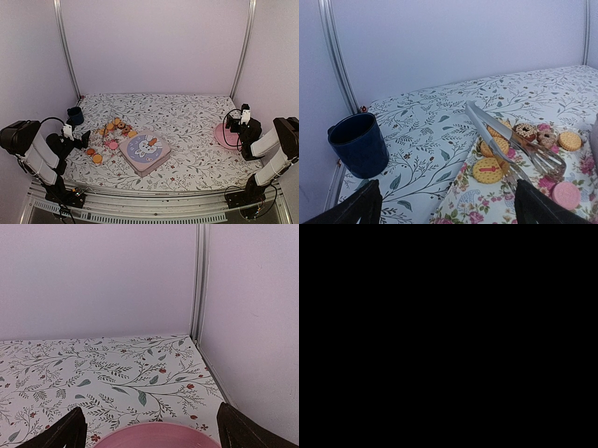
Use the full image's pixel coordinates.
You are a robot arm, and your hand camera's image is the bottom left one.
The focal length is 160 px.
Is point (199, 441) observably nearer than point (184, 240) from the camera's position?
Yes

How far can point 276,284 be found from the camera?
180 mm

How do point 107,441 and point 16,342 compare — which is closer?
point 107,441

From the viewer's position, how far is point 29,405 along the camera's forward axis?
0.234m

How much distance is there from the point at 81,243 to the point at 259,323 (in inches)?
18.61

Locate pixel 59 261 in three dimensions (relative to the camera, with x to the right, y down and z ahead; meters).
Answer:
(-0.269, -0.216, 0.384)

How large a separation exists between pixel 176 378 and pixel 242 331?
0.170 metres

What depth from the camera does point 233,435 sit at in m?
0.074

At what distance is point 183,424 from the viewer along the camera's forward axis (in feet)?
0.746

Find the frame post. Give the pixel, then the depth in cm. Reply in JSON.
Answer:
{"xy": [200, 285], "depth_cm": 44.2}

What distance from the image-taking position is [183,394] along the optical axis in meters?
0.286

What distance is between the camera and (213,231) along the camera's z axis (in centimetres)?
34.5

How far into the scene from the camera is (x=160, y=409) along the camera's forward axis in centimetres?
25.7

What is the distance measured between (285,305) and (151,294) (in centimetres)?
35.8

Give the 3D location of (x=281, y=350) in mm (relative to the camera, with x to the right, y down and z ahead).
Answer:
(196, 23, 181)

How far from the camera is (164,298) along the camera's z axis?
0.471 metres

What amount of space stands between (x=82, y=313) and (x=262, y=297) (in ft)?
1.543
